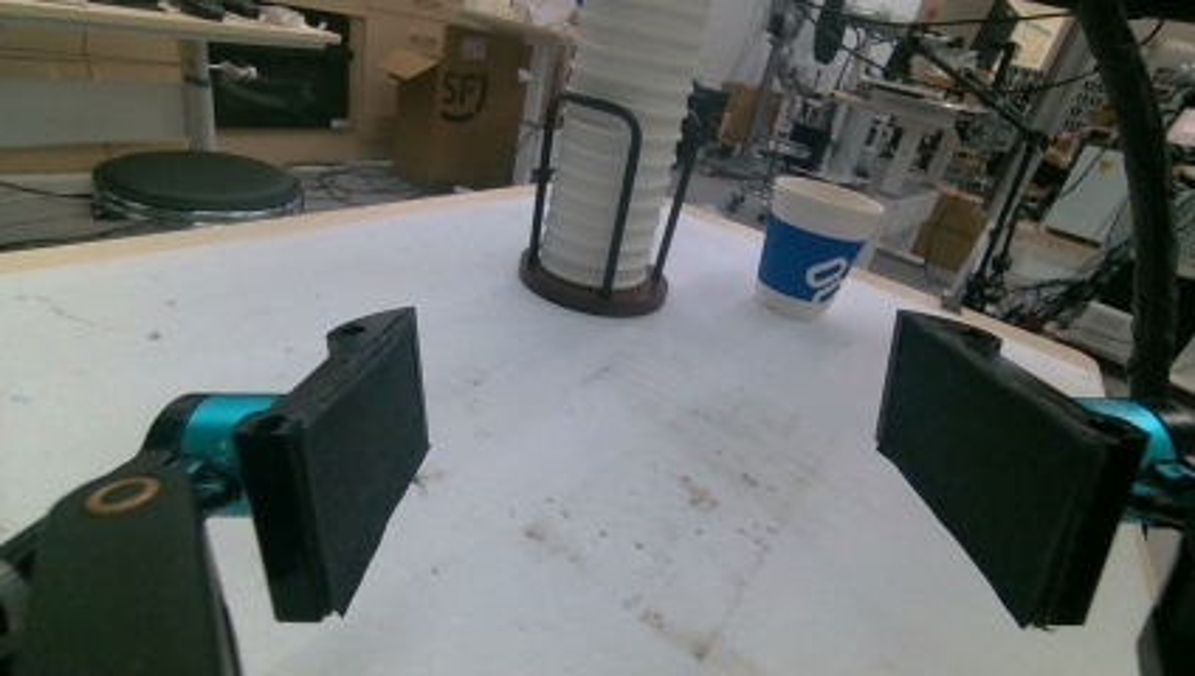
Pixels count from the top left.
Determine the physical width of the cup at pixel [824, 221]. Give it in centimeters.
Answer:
about 6 cm
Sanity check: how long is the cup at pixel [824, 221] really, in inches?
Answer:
about 4 in
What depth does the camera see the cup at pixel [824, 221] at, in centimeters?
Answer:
about 42 cm
